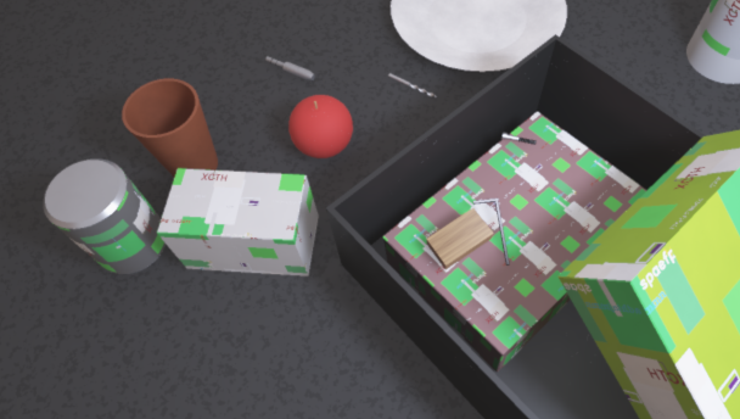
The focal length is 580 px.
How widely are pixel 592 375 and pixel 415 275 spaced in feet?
0.610

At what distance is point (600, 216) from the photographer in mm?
544

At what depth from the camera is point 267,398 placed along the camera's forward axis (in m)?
0.548

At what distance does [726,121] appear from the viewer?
0.660 meters

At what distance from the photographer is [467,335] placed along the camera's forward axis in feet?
1.751

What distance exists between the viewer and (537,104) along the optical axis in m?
0.668

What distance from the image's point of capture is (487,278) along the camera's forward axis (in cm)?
52.4

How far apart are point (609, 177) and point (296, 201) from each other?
30.6 cm

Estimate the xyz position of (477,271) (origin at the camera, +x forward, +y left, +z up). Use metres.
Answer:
(0.528, -0.099, -0.056)

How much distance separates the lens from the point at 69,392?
56.5 cm

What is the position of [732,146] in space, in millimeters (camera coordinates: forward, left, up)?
(430, -276, 48)

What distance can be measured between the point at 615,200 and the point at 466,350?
23.1 centimetres

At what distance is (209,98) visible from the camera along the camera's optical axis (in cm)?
73.1
